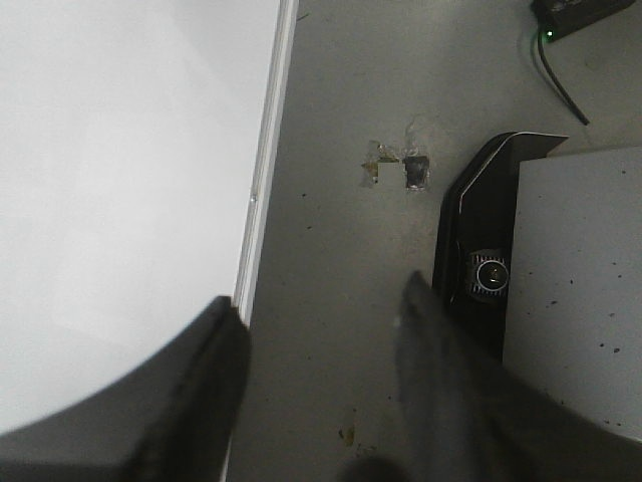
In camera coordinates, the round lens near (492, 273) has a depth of 81.2 cm.
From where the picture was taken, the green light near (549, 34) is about 102.5 cm away.
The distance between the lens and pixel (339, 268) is 99.8 cm.
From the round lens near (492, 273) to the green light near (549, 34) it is 55.0 cm.
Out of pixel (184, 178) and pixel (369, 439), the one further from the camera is pixel (369, 439).
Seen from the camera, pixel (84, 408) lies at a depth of 7.6 cm.
